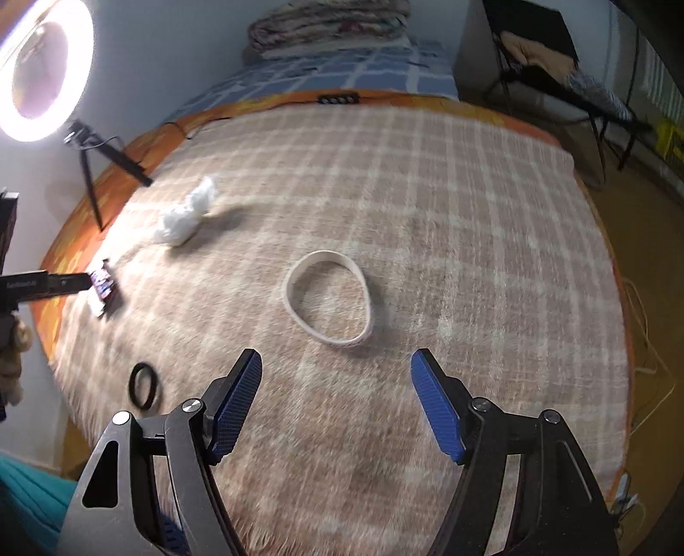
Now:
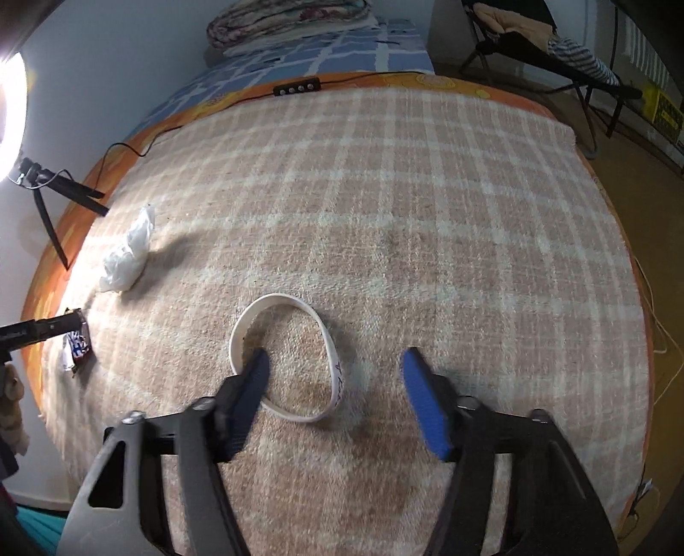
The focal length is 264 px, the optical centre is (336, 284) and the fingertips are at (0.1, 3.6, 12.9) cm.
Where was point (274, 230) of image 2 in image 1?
[323, 208]
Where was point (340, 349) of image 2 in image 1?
[372, 295]
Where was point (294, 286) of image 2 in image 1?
[338, 249]
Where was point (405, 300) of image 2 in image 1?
[423, 266]
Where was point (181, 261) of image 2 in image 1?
[237, 225]
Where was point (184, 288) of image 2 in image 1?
[239, 245]
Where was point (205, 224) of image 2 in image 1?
[260, 199]
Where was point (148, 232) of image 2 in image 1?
[210, 196]
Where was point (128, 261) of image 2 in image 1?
[188, 219]
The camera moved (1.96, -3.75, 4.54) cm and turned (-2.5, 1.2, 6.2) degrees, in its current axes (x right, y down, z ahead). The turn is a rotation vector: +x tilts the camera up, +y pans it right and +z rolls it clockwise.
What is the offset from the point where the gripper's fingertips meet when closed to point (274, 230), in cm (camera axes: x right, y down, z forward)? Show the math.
In image 1: (323, 208)
Lens distortion: small
With the camera's turn undone = (323, 208) rotated by (2.5, -1.2, -6.2) degrees = (308, 197)
Shift in x = 308 - 274 = 34 px
Pixels from centre = 308 - 336 = -28 px
Depth = (focal length · move right - pixels from centre · move ahead) / shift = (264 · 1.96 - (-28) · 4.54) / 34 = (517.44 - (-127.12)) / 34 = 644.56 / 34 = 19.0 cm
Right of the camera ≈ -4.6 cm
Down from the camera ≈ -4.0 cm
From the fingertips = (right, down, depth) - fingertips = (-4.6, -4.0, 19.0) - (0.1, 3.6, 12.9) = (-4.7, -7.6, 6.1) cm
Is that point where the fingertips would close? no
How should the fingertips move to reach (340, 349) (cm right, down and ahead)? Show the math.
In image 1: (372, 295)
Lens distortion: small
With the camera's turn undone = (372, 295) rotated by (2.5, -1.2, -6.2) degrees = (367, 280)
Shift in y = 280 - 349 = -69 px
Pixels from centre = 280 - 284 = -4 px
Depth = (focal length · move down - pixels from centre · move ahead) / shift = (264 · (-3.75) - (-4) · 4.54) / (-69) = (-990 - (-18.16)) / (-69) = -971.84 / (-69) = 14.1 cm
Right of the camera = (x - centre x) · depth / focal length = (340 - 336) · 14.1 / 264 = 0.2 cm
Down from the camera = (y - centre y) · depth / focal length = (349 - 284) · 14.1 / 264 = 3.5 cm
From the fingertips = (right, down, depth) - fingertips = (0.2, 3.5, 14.1) - (0.1, 3.6, 12.9) = (0.1, -0.1, 1.2) cm
Is that point where the fingertips would close? maybe
